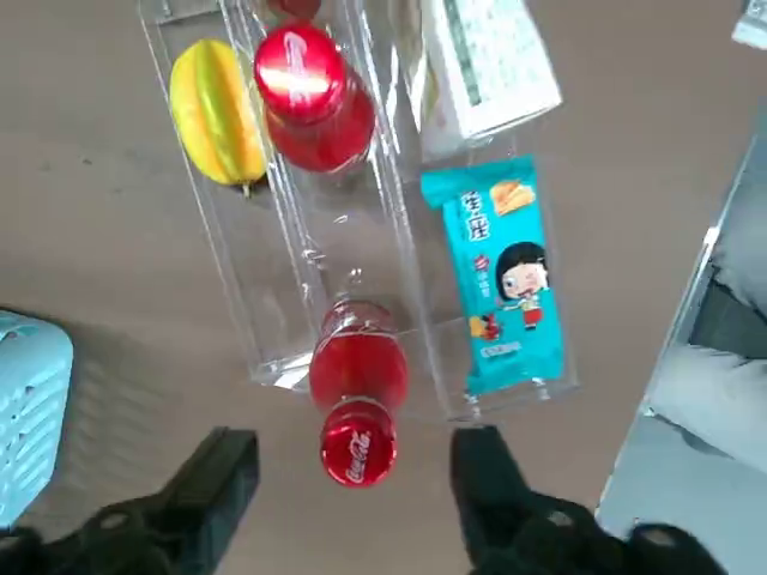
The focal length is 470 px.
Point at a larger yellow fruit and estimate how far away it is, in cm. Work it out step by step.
Position in the image: (209, 96)
Edge pixels: (194, 44), (231, 183)
Apparent span = sqrt((231 - 194)**2 + (183 - 44)**2) = 144 px
Actual span ~ 10.0 cm
Distance from the camera = focal length * actual span / apparent span = 470 * 10.0 / 144 = 32.6 cm
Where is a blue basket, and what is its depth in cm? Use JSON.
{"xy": [36, 350], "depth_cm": 36.0}
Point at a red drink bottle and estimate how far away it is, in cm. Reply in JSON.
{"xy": [357, 370], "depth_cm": 20.7}
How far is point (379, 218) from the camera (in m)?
0.41
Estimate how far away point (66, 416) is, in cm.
42.6
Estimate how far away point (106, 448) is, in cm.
43.3
